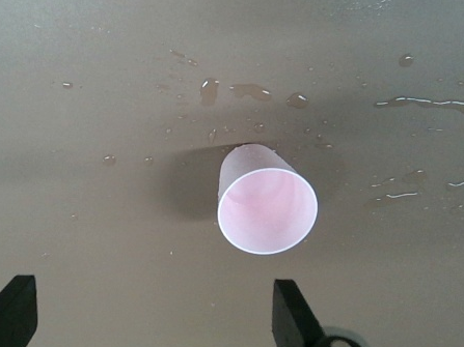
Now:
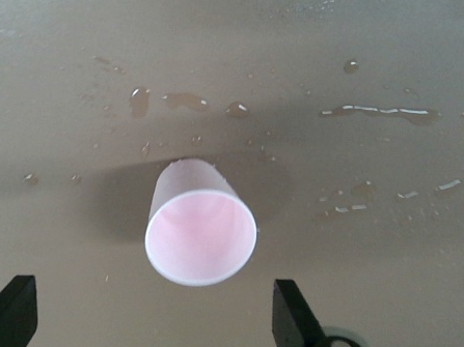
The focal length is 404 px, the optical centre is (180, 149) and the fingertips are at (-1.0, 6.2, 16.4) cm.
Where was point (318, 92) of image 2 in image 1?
[373, 84]
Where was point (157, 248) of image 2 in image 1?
[226, 220]
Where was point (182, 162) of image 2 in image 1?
[246, 146]
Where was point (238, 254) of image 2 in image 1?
[297, 230]
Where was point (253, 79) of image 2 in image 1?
[314, 71]
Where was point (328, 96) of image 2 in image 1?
[383, 88]
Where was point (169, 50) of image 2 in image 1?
[238, 45]
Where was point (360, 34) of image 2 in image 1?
[416, 30]
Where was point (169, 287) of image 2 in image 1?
[231, 261]
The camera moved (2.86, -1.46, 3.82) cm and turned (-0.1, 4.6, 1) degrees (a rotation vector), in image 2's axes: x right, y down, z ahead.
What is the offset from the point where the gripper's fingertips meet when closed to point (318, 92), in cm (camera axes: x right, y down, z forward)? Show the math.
Same point in image 1: (373, 84)
Lens distortion: small, but the parallax is too slight for a reliable depth
Depth ~ 33.5 cm
Right of the camera = (x - centre x) * depth / focal length = (318 - 180) * 33.5 / 404 = 11.4 cm
Down from the camera = (y - centre y) * depth / focal length = (92 - 149) * 33.5 / 404 = -4.7 cm
From the fingertips = (right, down, depth) - fingertips = (11.4, -4.7, 33.5) - (-1.0, 6.2, 16.4) = (12.4, -10.9, 17.1) cm
Between the fingers? no
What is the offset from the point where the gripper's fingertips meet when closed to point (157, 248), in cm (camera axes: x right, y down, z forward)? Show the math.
Same point in image 1: (226, 220)
Lens distortion: small
With the camera's turn undone = (226, 220) rotated by (0.1, -4.6, -1) degrees = (195, 218)
Shift in x = 195 - 157 = 38 px
Pixels from centre = 195 - 180 = 15 px
Depth = (focal length * move right - pixels from centre * move ahead) / shift = (404 * 2.86 - 15 * 3.82) / 38 = (1155.44 - 57.3) / 38 = 1098.14 / 38 = 28.9 cm
Right of the camera = (x - centre x) * depth / focal length = (157 - 180) * 28.9 / 404 = -1.6 cm
Down from the camera = (y - centre y) * depth / focal length = (248 - 149) * 28.9 / 404 = 7.1 cm
From the fingertips = (right, down, depth) - fingertips = (-1.6, 7.1, 28.9) - (-1.0, 6.2, 16.4) = (-0.6, 0.9, 12.5) cm
Between the fingers? no
